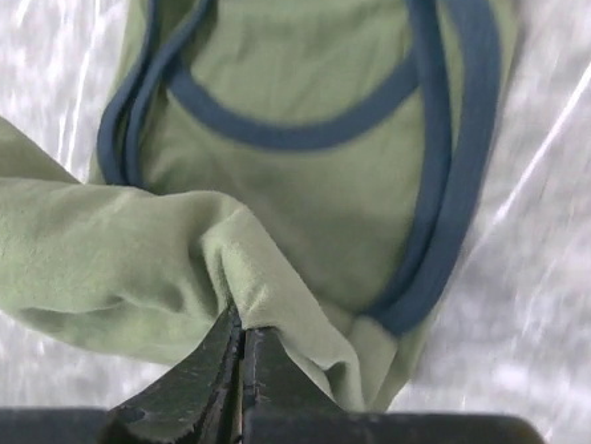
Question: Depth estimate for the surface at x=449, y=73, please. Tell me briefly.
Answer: Roughly 26.2 centimetres from the viewpoint.

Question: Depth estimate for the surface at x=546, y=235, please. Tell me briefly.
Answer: Roughly 25.6 centimetres from the viewpoint.

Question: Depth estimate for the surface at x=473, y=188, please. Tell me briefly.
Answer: Roughly 25.6 centimetres from the viewpoint.

